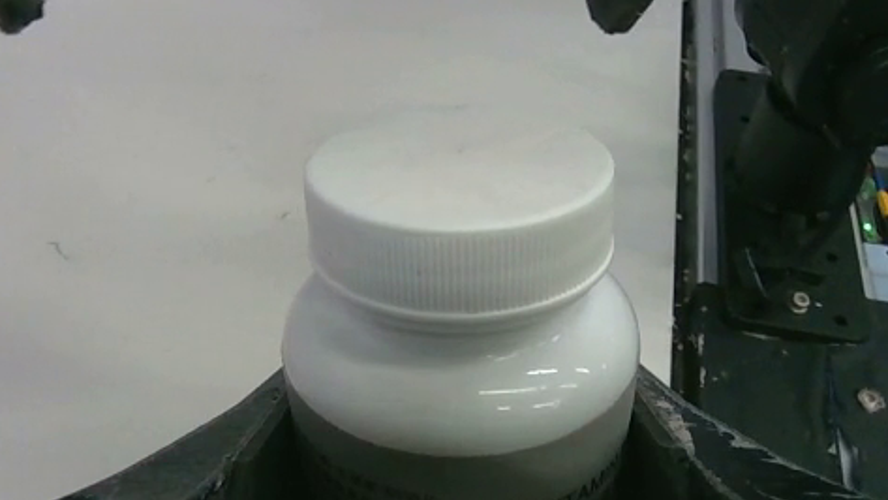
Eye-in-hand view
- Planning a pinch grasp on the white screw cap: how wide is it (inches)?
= 1.3
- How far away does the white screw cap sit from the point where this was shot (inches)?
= 3.0
